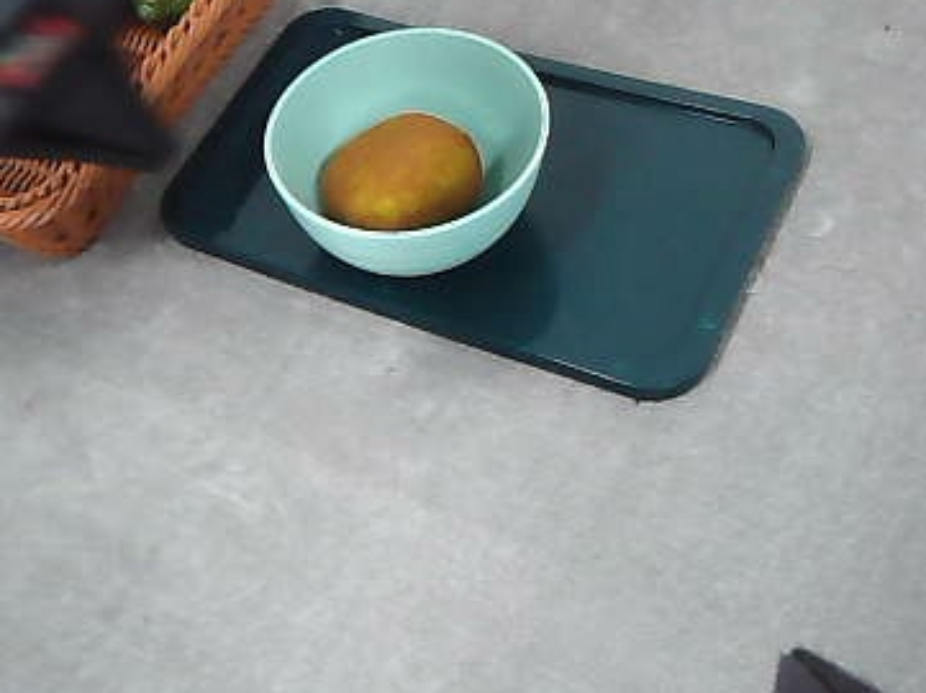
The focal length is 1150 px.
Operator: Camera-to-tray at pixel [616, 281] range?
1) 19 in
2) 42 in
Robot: 1
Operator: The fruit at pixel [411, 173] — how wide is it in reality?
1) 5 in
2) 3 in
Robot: 2
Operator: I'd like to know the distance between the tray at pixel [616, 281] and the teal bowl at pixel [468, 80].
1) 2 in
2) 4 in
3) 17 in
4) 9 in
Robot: 2
